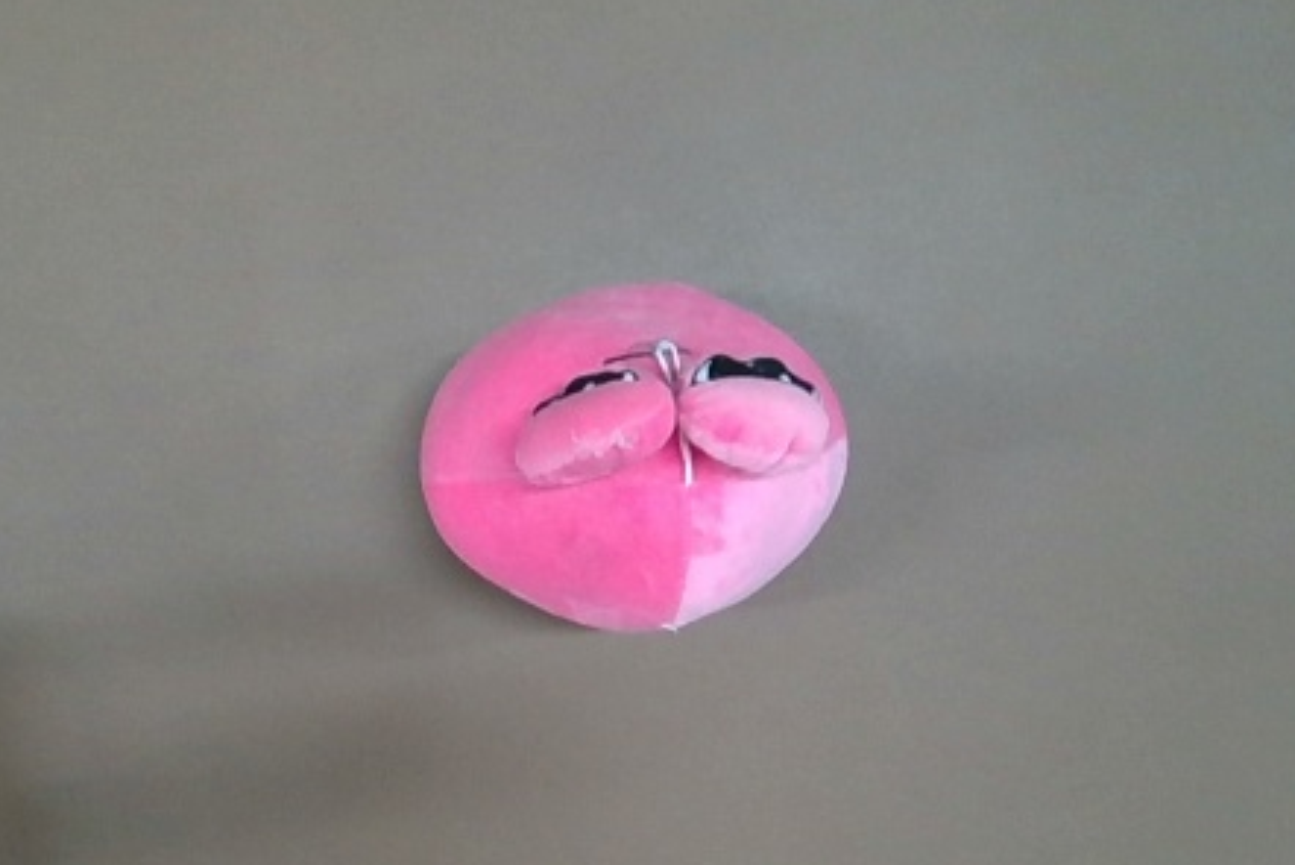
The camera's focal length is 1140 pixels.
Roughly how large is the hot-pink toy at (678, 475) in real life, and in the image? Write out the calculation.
Actual size ~ 17.2 cm
Edge pixels: (457, 365), (808, 541)
Size in pixels = sqrt((808 - 457)**2 + (541 - 365)**2) = 393 px
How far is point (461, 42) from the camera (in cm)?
56.0
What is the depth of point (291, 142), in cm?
56.9
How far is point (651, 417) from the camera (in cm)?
40.0
